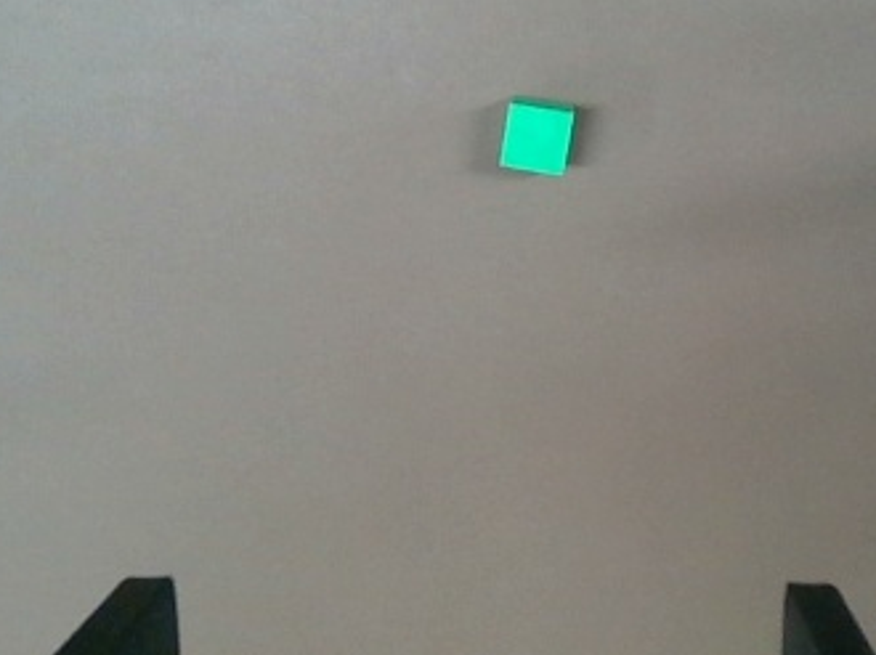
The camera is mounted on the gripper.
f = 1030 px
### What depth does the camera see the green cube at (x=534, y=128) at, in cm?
56.9 cm

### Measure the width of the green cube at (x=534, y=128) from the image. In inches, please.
1.4 in

